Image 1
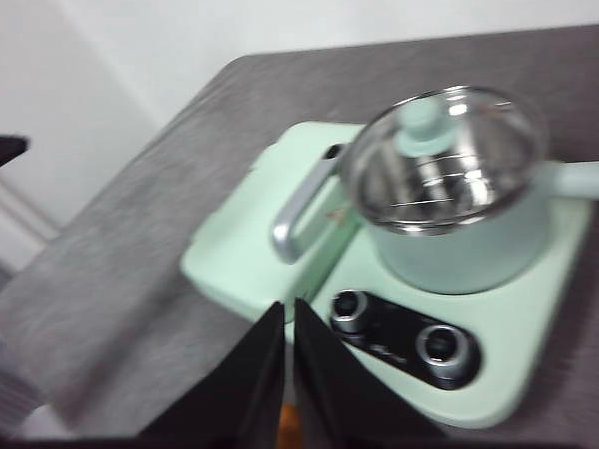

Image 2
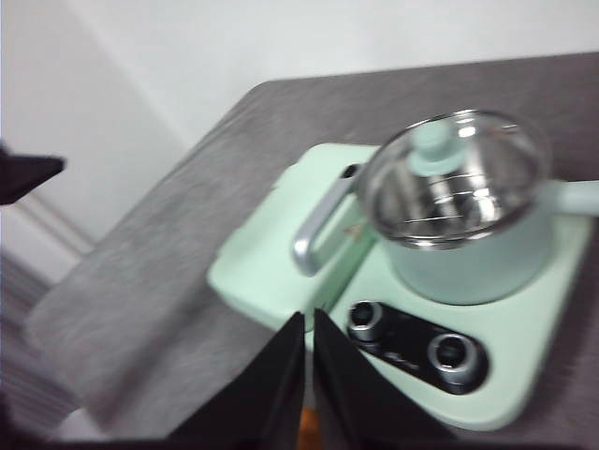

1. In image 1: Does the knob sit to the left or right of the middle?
right
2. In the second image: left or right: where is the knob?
right
